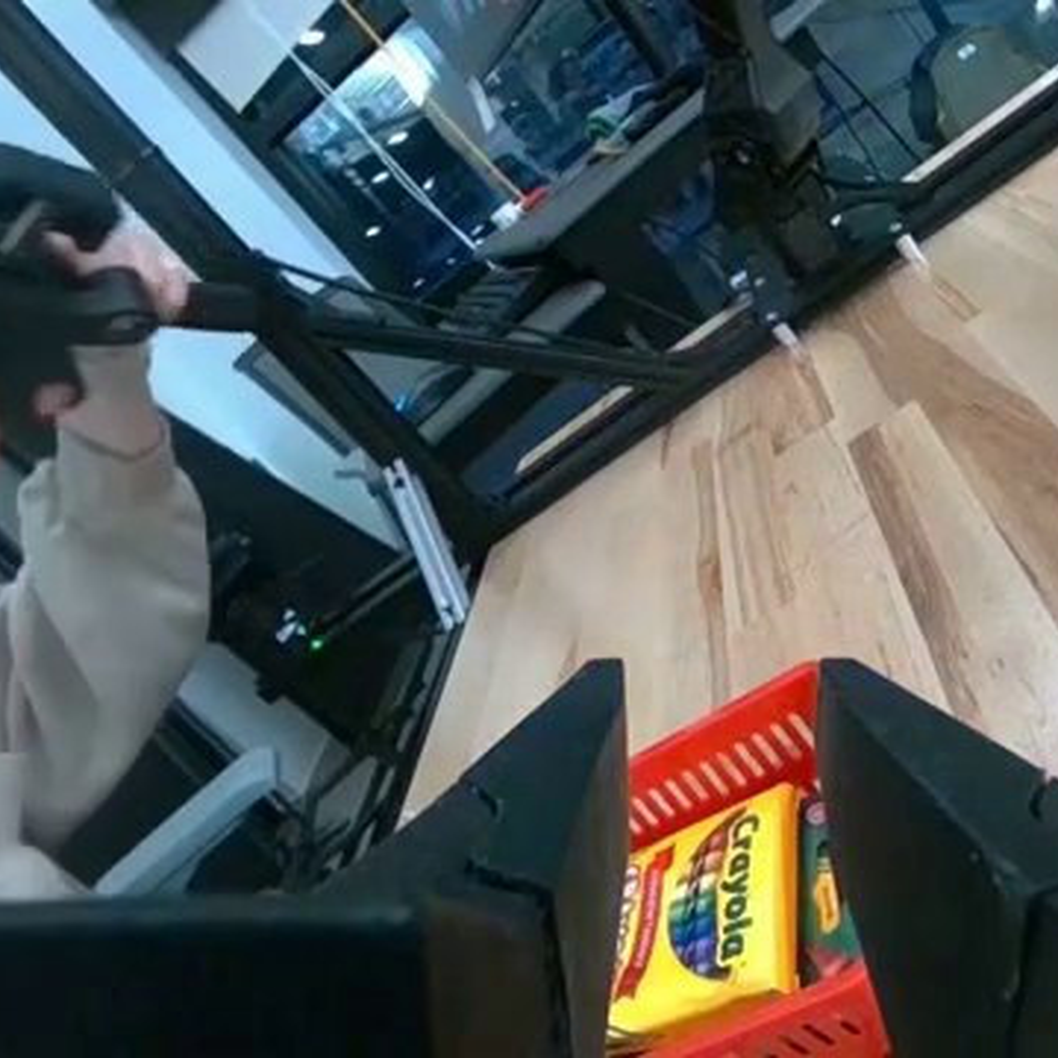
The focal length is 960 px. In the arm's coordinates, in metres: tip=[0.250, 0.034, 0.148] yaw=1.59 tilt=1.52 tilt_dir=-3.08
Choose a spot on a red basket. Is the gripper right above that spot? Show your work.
Red basket: pixel (724, 756)
Spot straight below the gripper: below the picture
Offset right in the picture ≈ -0.072 m
Offset up in the picture ≈ 0.161 m
Picture right, in the arm's axes = (cos(yaw), sin(yaw)) = (cos(1.59), sin(1.59)) = (-0.019, 1.000)
Picture up, in the arm's axes = (-sin(yaw), cos(yaw)) = (-1.000, -0.019)
Move = offset right × picture right + offset up × picture up = -0.072 × (-0.019, 1.000) + 0.161 × (-1.000, -0.019) = (-0.160, -0.075) m
Target = tip + move = (0.250, 0.034) + (-0.160, -0.075) = (0.090, -0.041) m
Distance to move = √((-0.160)² + (-0.075)²) = 0.177 m
Lined up (within 0.02 m)? 0.177 ≥ 0.02, so no
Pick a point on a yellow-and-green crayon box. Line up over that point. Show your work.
Yellow-and-green crayon box: pixel (715, 900)
Spot straight below the gripper: below the picture
Offset right in the picture ≈ -0.084 m
Offset up in the picture ≈ 0.112 m
Picture right, in the arm's axes = (cos(yaw), sin(yaw)) = (cos(1.59), sin(1.59)) = (-0.019, 1.000)
Picture up, in the arm's axes = (-sin(yaw), cos(yaw)) = (-1.000, -0.019)
Move = offset right × picture right + offset up × picture up = -0.084 × (-0.019, 1.000) + 0.112 × (-1.000, -0.019) = (-0.110, -0.086) m
Target = tip + move = (0.250, 0.034) + (-0.110, -0.086) = (0.140, -0.052) m
Distance to move = √((-0.110)² + (-0.086)²) = 0.140 m
Lined up before the move (within 0.02 m)? 0.140 ≥ 0.02, so no
